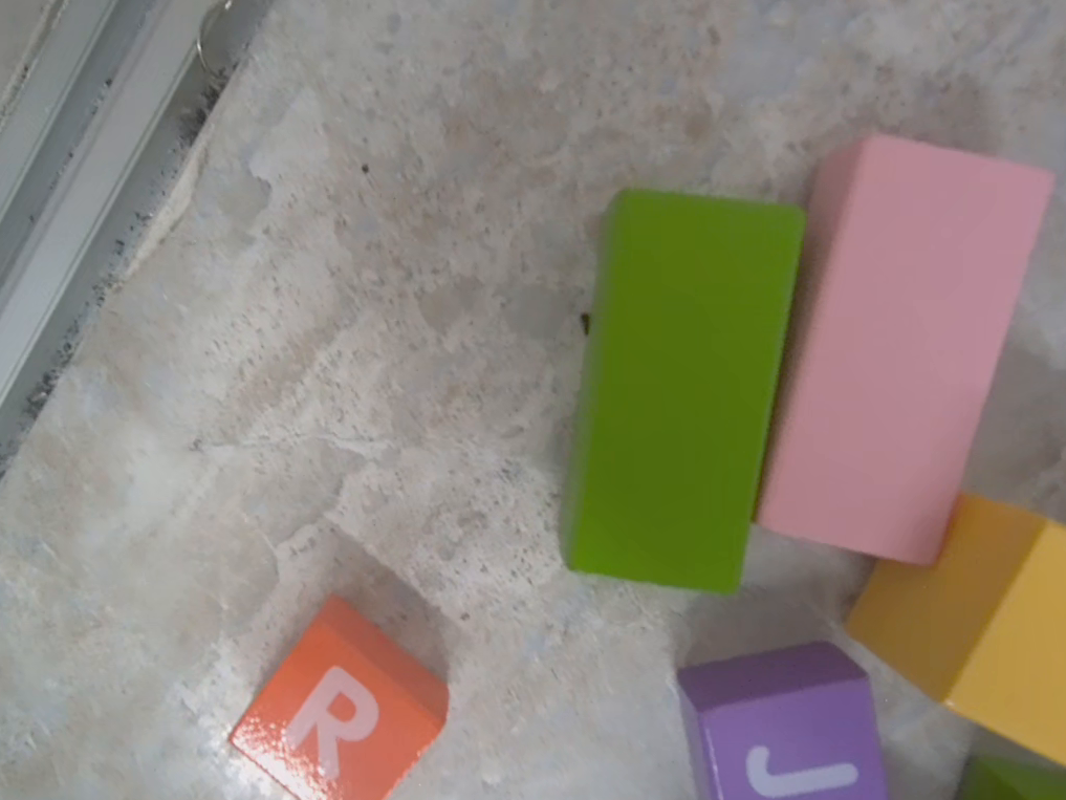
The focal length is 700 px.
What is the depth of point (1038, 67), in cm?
11.8
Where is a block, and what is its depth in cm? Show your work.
Location: (694, 293)
Opposite edges: (584, 372), (772, 403)
Size in the image = √((772 − 584)² + (403 − 372)²) = 191 px
True size ≈ 3.0 cm
Distance from the camera = focal length × true size / size in the image = 700 × 3.0 / 191 = 11.0 cm
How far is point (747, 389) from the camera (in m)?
0.114
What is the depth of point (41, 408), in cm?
14.5
